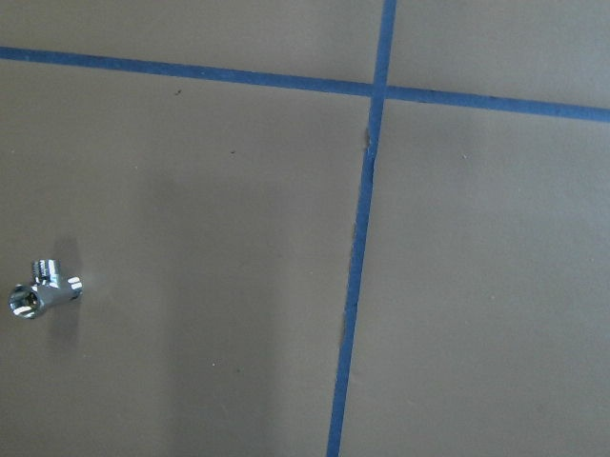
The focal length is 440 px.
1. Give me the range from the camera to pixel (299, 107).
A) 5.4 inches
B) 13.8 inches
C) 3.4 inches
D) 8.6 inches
B) 13.8 inches
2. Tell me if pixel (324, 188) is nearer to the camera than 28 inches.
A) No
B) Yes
B) Yes
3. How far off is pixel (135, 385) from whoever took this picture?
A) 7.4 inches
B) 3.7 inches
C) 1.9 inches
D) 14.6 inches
D) 14.6 inches
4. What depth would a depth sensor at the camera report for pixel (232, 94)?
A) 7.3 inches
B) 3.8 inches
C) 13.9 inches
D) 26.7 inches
C) 13.9 inches
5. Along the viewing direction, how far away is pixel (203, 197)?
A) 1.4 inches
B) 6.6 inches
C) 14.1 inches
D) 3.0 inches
C) 14.1 inches
